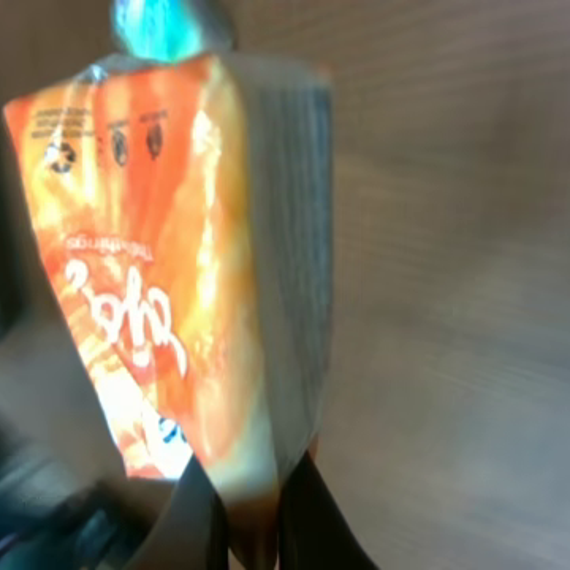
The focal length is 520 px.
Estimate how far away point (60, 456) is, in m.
0.609
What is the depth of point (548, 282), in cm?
21.2
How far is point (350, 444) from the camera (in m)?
0.306
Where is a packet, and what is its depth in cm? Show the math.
Location: (174, 159)
Edge pixels: (161, 67), (227, 497)
Span in the image = sqrt((227 - 161)**2 + (497 - 67)**2) = 435 px
True span ~ 5.7 cm
Distance = focal length * true span / span in the image = 520 * 5.7 / 435 = 6.8 cm
